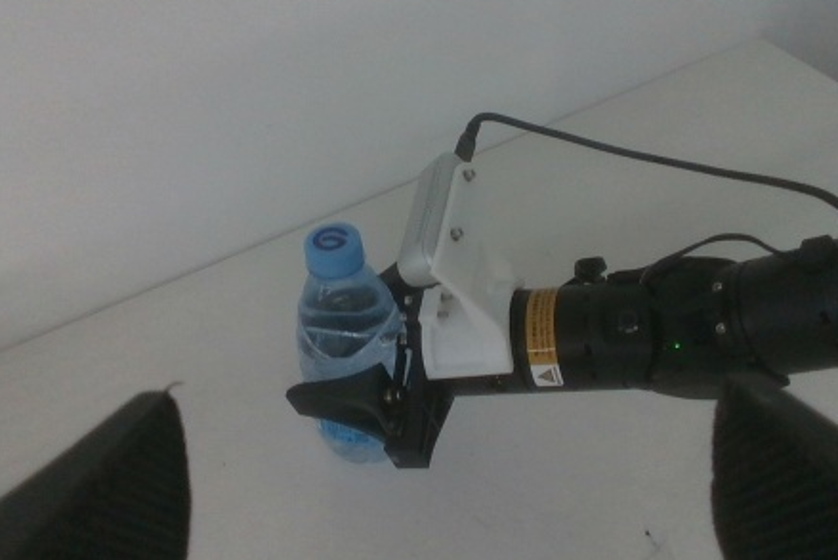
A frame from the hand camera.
Prompt: Project the fingertip-to-bottle near column 344, row 323 vector onto the approach axis: how long is it (metres)? Leave out the unit.
Response: 0.318

Prompt: Tell me the sideways distance I'd have to cover to line up with the bottle near column 344, row 323. Give it in metres. Leave out the unit. Positive means right.
Response: -0.046

